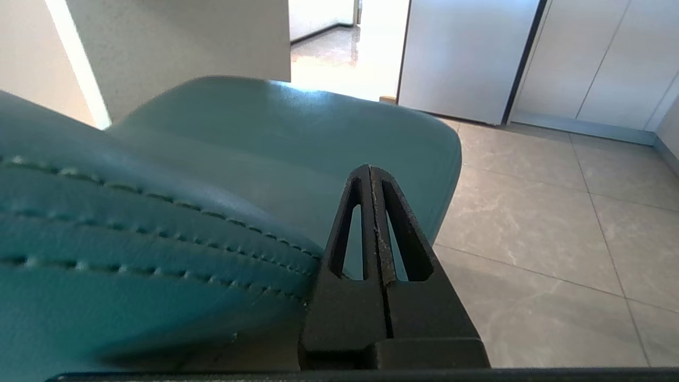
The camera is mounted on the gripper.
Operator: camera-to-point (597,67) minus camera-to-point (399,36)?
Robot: approx. -30 cm
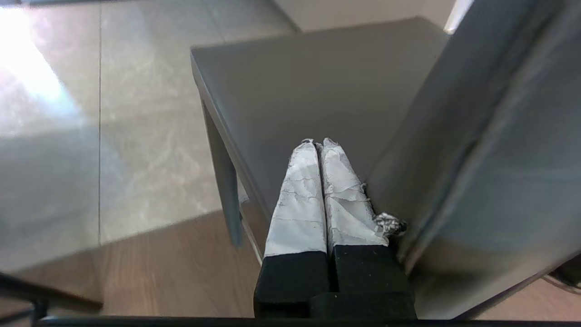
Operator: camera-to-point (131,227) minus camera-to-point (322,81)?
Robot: approx. 50 cm
